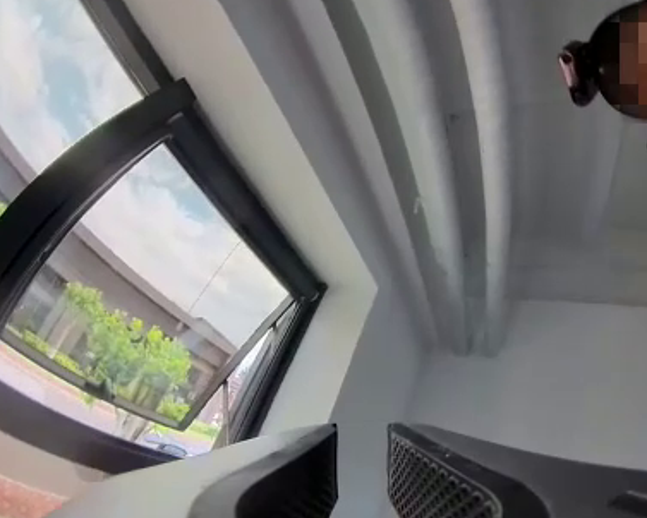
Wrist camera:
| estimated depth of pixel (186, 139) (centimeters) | 66 |
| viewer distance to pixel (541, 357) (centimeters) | 129 |
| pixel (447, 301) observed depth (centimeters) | 114 |
